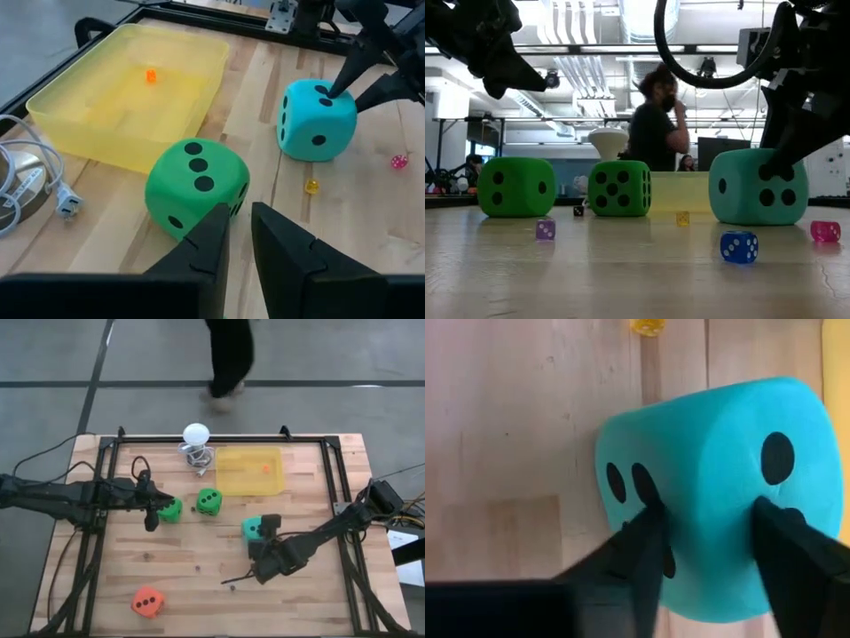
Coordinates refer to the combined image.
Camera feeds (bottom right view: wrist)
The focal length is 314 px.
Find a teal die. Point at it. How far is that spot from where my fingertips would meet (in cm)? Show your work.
Where the fingertips would meet: at (715, 518), depth: about 10.9 cm
Teal die: at (714, 485), depth: about 8.8 cm
Ahead = object depth - fingertip depth = 8.8 - 10.9 = -2.1 cm
Right of the fingertips: about -0.2 cm
Down from the fingertips: about -1.3 cm
Total distance = sqrt(ahead^2 + right^2 + down^2) = sqrt((-2.1)^2 + (-0.2)^2 + (-1.3)^2) = 2.5 cm
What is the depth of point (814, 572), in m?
0.064
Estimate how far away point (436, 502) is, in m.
0.101
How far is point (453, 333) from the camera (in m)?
0.099
